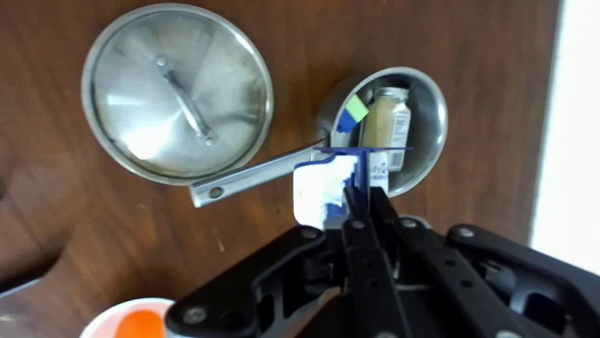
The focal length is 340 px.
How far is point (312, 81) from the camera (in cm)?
42.5
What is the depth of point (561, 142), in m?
0.596
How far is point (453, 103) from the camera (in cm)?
51.3
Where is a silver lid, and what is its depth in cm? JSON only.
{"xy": [178, 87], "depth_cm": 36.9}
